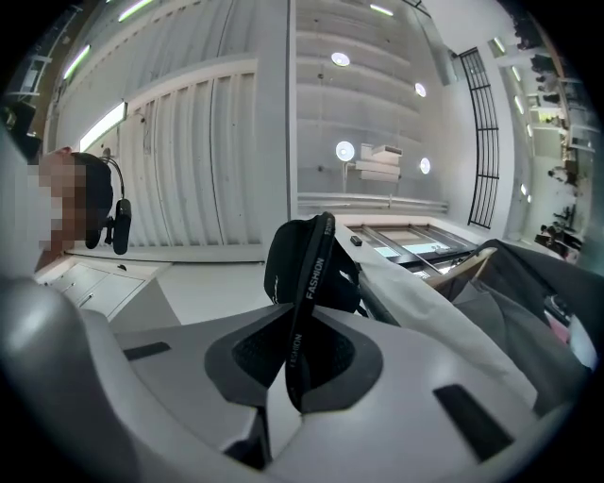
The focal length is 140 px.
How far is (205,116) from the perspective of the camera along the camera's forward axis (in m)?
0.99

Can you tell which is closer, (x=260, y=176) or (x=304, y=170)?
(x=260, y=176)

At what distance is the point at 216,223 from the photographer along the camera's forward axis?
1.40m

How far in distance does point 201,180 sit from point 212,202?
253 mm

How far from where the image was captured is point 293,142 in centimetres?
118.5

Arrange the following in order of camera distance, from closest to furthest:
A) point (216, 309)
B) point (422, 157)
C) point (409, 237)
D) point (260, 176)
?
1. point (216, 309)
2. point (260, 176)
3. point (409, 237)
4. point (422, 157)

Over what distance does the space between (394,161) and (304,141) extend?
286.9 centimetres

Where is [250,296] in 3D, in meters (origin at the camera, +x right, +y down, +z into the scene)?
(-0.350, 0.435, 0.956)

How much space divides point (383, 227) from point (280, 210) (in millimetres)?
3685

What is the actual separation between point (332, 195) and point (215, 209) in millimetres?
2864

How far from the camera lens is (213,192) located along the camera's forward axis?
1286 mm

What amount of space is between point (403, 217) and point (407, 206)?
0.50 metres

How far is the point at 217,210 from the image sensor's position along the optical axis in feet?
4.45

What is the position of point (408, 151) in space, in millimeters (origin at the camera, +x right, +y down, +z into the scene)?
(4043, -3161, 4061)

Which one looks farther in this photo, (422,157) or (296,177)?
(422,157)

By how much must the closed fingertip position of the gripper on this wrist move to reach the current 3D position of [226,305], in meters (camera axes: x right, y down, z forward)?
(-0.492, 0.417, 0.752)

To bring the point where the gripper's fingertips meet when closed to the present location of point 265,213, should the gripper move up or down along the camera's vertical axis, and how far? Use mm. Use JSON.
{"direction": "up", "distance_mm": 246}

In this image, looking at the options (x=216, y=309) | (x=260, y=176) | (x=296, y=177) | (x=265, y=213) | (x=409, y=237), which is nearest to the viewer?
(x=216, y=309)

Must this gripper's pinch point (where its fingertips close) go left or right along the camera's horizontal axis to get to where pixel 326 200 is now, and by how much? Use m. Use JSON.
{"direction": "right", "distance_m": 0.693}

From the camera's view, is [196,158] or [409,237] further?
[409,237]

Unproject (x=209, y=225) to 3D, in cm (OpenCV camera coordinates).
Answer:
(-98.0, -11.5, 140.2)

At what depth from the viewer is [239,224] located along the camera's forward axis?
143.5 centimetres

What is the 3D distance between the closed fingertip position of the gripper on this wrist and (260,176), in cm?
112.2

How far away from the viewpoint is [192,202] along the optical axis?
1289 mm

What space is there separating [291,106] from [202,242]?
1685 millimetres

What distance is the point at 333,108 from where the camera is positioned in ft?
11.66

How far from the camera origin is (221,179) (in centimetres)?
124.9
